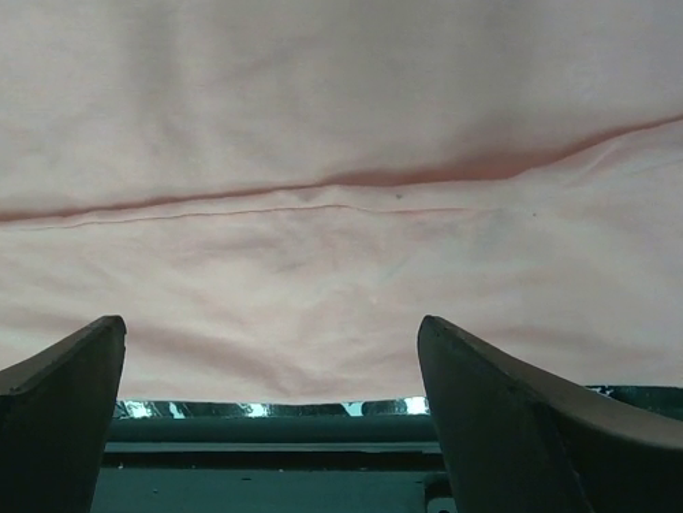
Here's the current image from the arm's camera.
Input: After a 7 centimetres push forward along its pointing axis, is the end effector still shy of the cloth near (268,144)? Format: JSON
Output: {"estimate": true}
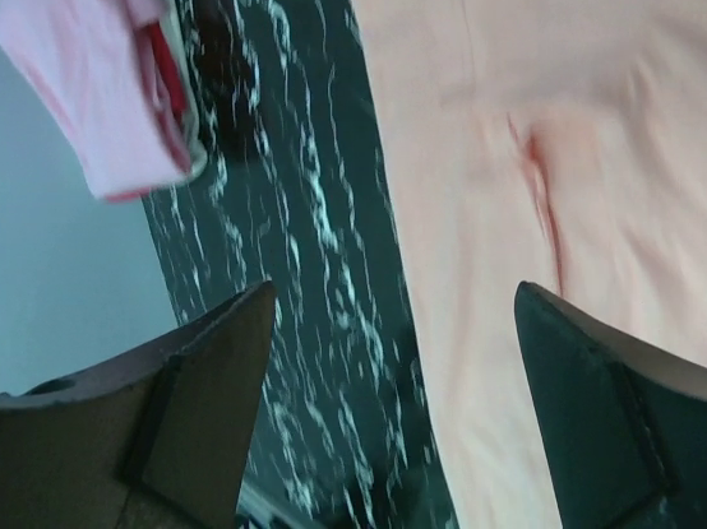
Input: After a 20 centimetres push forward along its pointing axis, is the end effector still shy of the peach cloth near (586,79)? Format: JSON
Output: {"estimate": false}
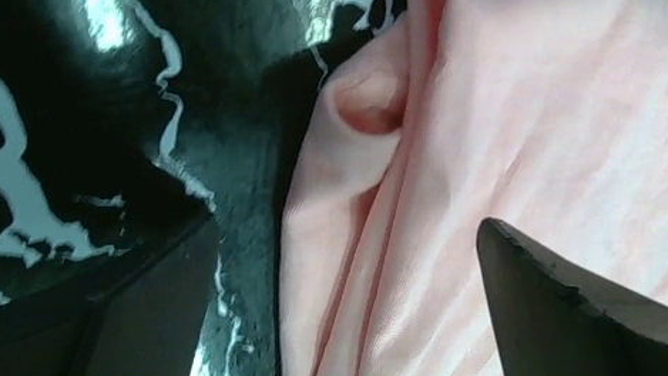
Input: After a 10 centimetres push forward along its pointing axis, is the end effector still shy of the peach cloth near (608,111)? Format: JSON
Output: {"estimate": false}
